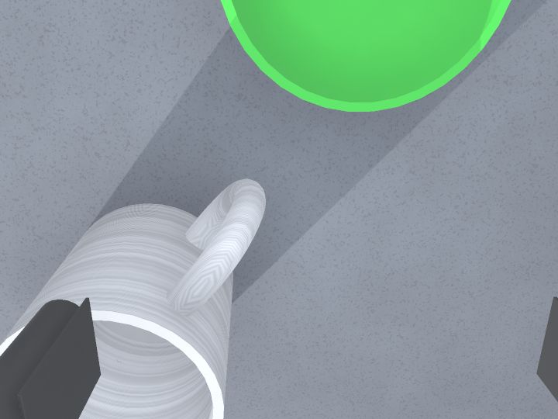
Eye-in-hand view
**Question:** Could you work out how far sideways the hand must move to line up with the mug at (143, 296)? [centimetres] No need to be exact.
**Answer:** left by 5 centimetres

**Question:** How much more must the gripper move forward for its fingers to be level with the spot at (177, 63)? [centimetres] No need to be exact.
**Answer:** 9 centimetres

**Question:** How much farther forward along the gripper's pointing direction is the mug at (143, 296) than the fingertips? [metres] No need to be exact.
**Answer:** 0.02 metres

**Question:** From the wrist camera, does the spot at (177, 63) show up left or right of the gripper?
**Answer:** left

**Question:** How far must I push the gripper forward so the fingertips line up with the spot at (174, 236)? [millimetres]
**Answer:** 63 millimetres

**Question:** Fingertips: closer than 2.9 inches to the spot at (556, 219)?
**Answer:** no

